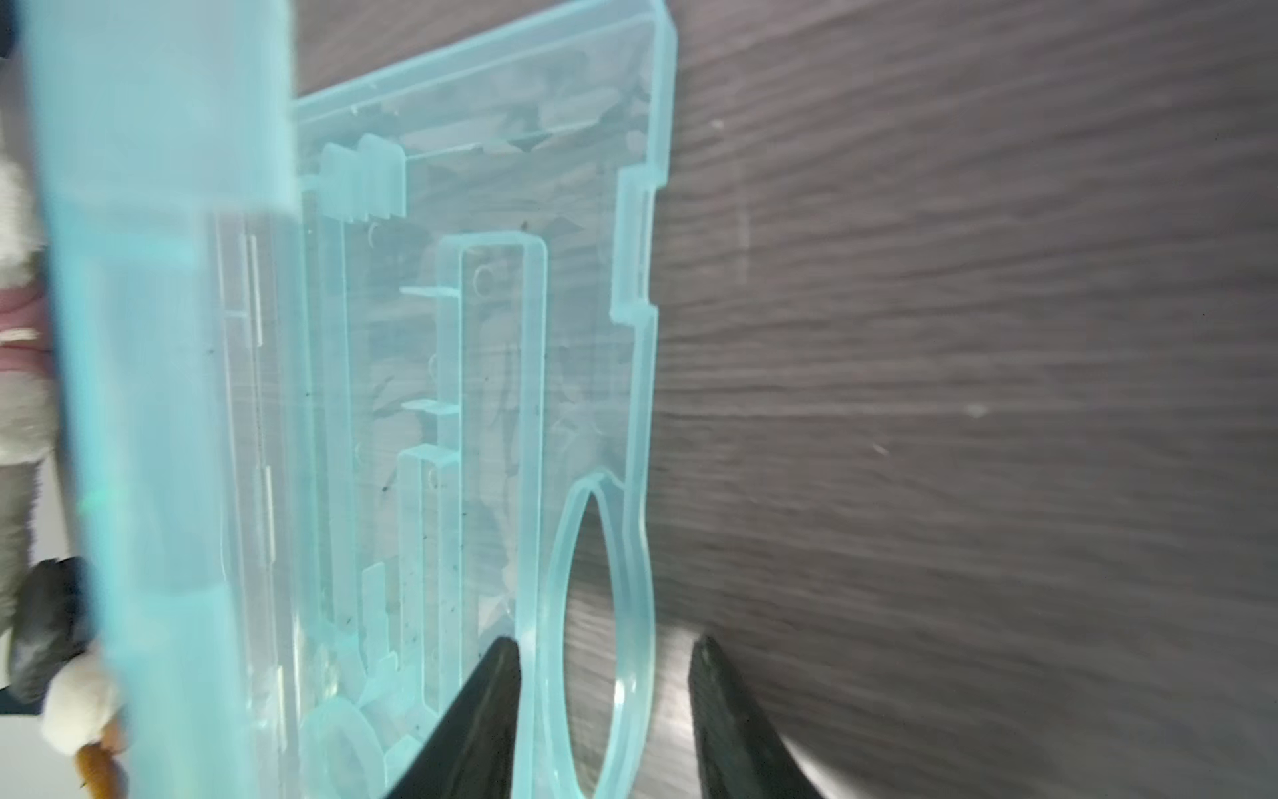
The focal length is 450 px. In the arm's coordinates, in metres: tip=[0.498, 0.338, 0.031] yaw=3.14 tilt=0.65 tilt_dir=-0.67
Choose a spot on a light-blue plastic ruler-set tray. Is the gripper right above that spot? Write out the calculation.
Light-blue plastic ruler-set tray: pixel (357, 314)
Going straight down, the gripper lands at: (639, 636)
Gap right in the image ≈ -0.091 m
Gap up in the image ≈ 0.072 m
Image right, in the arm's axes = (cos(yaw), sin(yaw)) = (cos(3.14), sin(3.14)) = (-1.000, 0.002)
Image up, in the arm's axes = (-sin(yaw), cos(yaw)) = (-0.002, -1.000)
Move = gap right * image right + gap up * image up = -0.091 * (-1.000, 0.002) + 0.072 * (-0.002, -1.000) = (0.091, -0.072) m
New position = tip + move = (0.498, 0.338) + (0.091, -0.072) = (0.589, 0.266) m
Length of the move = sqrt(0.091^2 + (-0.072)^2) = 0.116 m
Lined up (within 0.02 m)? 0.116 >= 0.02, so no
